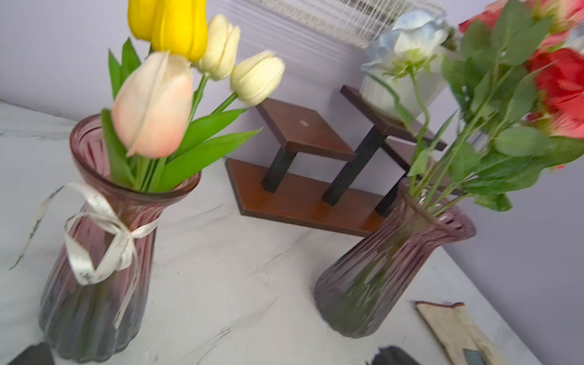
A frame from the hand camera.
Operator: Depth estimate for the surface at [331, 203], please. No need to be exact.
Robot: 77 centimeters
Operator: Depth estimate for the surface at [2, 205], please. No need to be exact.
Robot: 36 centimeters
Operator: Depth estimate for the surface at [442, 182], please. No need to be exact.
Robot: 52 centimeters
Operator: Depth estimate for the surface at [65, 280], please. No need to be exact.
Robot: 25 centimeters
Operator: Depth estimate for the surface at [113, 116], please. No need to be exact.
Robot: 13 centimeters
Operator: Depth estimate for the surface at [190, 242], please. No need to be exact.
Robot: 49 centimeters
